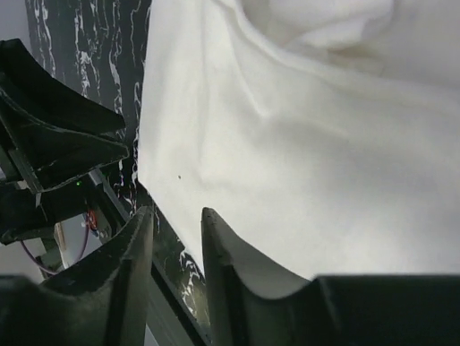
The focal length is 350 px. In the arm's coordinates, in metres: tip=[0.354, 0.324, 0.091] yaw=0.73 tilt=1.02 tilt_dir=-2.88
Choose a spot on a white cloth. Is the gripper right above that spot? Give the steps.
White cloth: at (303, 109)
Where the gripper would land: (284, 170)
Offset right in the image ≈ 0.007 m
Offset up in the image ≈ 0.034 m
Image right, in the arm's axes = (cos(yaw), sin(yaw)) = (cos(0.73), sin(0.73)) = (0.745, 0.667)
Image up, in the arm's axes = (-sin(yaw), cos(yaw)) = (-0.667, 0.745)
Move = offset right × image right + offset up × image up = 0.007 × (0.745, 0.667) + 0.034 × (-0.667, 0.745) = (-0.017, 0.030) m
New position = tip + move = (0.354, 0.324) + (-0.017, 0.030) = (0.337, 0.354) m
Distance to move = √((-0.017)² + 0.030²) = 0.034 m
Lined up (within 0.02 m)? 0.034 ≥ 0.02, so no
